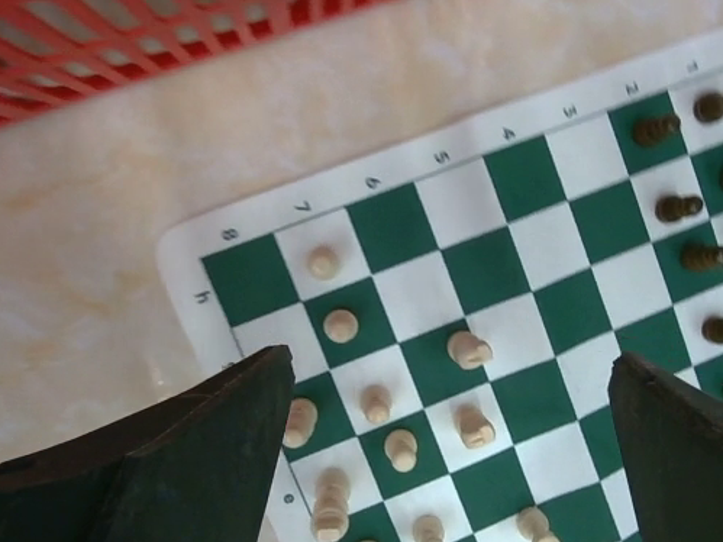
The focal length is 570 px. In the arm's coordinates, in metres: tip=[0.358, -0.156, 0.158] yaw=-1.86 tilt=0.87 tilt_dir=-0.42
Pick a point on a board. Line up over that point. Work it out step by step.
Board: at (504, 226)
Going straight down, the gripper lands at: (407, 327)
Offset right in the image ≈ 0.050 m
Offset up in the image ≈ 0.052 m
Image right, in the arm's axes = (cos(yaw), sin(yaw)) = (cos(-1.86), sin(-1.86)) = (-0.285, -0.958)
Image up, in the arm's axes = (-sin(yaw), cos(yaw)) = (0.958, -0.285)
Move = offset right * image right + offset up * image up = 0.050 * (-0.285, -0.958) + 0.052 * (0.958, -0.285) = (0.036, -0.063) m
Goal = tip + move = (0.358, -0.156) + (0.036, -0.063) = (0.394, -0.219) m
Length of the move = sqrt(0.036^2 + (-0.063)^2) = 0.073 m
Lined up already (within 0.02 m)? 0.073 >= 0.02, so no
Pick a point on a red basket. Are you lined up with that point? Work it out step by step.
Red basket: at (74, 21)
Going straight down, the gripper lands at: (407, 327)
Offset right in the image ≈ -0.115 m
Offset up in the image ≈ 0.108 m
Image right, in the arm's axes = (cos(yaw), sin(yaw)) = (cos(-1.86), sin(-1.86)) = (-0.285, -0.958)
Image up, in the arm's axes = (-sin(yaw), cos(yaw)) = (0.958, -0.285)
Move = offset right * image right + offset up * image up = -0.115 * (-0.285, -0.958) + 0.108 * (0.958, -0.285) = (0.136, 0.079) m
Goal = tip + move = (0.358, -0.156) + (0.136, 0.079) = (0.494, -0.077) m
Length of the move = sqrt(0.136^2 + 0.079^2) = 0.157 m
Lined up (within 0.02 m)? 0.157 >= 0.02, so no
